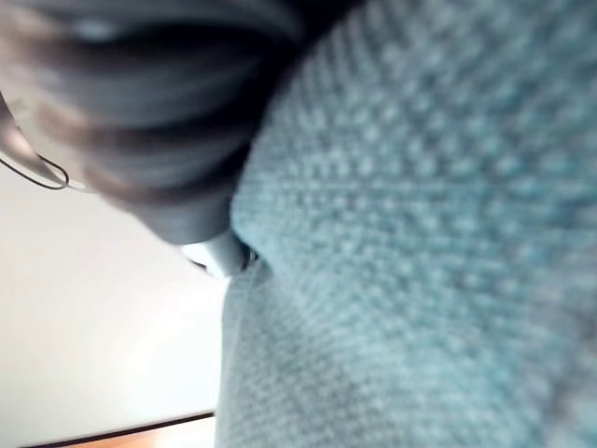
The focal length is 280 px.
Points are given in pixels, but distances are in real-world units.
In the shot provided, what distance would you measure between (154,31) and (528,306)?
0.07 meters

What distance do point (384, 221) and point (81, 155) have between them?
67 millimetres

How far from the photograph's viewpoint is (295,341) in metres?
0.08

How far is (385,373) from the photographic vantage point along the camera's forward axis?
0.198ft

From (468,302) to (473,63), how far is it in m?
0.04

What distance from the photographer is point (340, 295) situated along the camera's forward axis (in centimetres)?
6.8

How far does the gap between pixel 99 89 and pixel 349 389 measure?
0.08m

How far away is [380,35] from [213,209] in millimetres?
53

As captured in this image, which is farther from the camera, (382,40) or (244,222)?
(244,222)

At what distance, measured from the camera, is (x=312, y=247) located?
0.07 meters

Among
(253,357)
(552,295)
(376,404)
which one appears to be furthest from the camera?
(253,357)

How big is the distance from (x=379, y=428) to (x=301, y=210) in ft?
0.17

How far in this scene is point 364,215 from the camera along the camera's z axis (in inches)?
2.45

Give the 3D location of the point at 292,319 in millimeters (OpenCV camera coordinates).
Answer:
(0, 25, 82)

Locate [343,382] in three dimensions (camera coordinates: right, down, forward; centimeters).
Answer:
(1.2, 3.5, 6.7)

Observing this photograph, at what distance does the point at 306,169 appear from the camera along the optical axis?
0.07m

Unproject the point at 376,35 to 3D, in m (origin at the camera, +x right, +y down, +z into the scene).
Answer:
(0.013, -0.032, 0.045)

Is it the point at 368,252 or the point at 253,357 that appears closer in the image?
the point at 368,252

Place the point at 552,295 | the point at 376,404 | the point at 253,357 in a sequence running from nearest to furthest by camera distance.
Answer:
the point at 552,295, the point at 376,404, the point at 253,357

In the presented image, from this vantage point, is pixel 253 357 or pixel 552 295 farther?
pixel 253 357

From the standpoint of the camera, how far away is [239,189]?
0.243 feet

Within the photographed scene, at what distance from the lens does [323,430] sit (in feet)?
0.22

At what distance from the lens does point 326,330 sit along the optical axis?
7.2 centimetres
